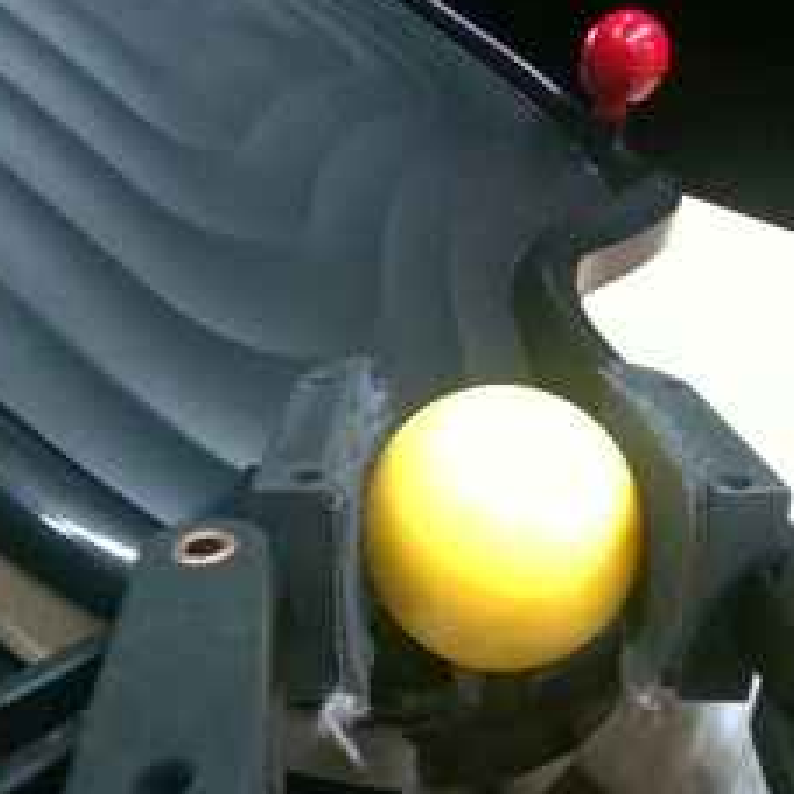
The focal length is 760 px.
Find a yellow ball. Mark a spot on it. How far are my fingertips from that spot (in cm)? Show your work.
Where the fingertips would meet: at (481, 453), depth ≈ 11.4 cm
Yellow ball: at (501, 505), depth ≈ 8.3 cm
Forward = object depth − fingertip depth = 8.3 − 11.4 = -3.1 cm
Right of the fingertips ≈ 0.0 cm
Down from the fingertips ≈ 0.4 cm
Total distance = √(forward² + right² + down²) = √((-3.1)² + 0.0² + 0.4²) = 3.1 cm
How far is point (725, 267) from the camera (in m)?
0.486
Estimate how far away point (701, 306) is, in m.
0.437
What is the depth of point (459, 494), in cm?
8.4
